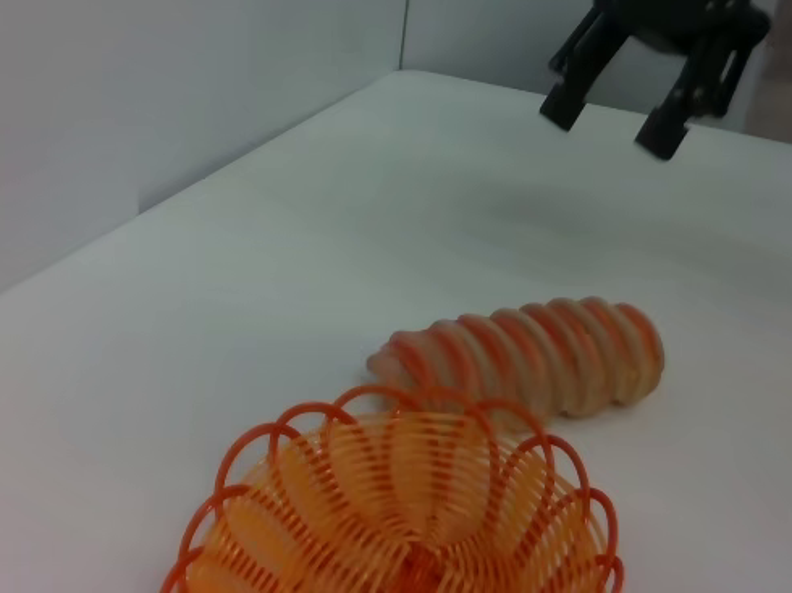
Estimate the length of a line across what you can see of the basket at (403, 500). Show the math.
Actual size ~ 13.0 cm
Opposite edges: (215, 489), (595, 489)
Apparent size = 595 - 215 = 380 px
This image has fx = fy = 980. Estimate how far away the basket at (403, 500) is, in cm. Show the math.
Distance = focal length * actual size / apparent size = 980 * 13.0 / 380 = 33.5 cm
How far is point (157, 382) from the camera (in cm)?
46.0
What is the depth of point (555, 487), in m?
0.355
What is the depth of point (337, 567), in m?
0.344
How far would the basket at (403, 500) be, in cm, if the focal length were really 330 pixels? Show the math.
Distance = focal length * actual size / apparent size = 330 * 13.0 / 380 = 11.3 cm
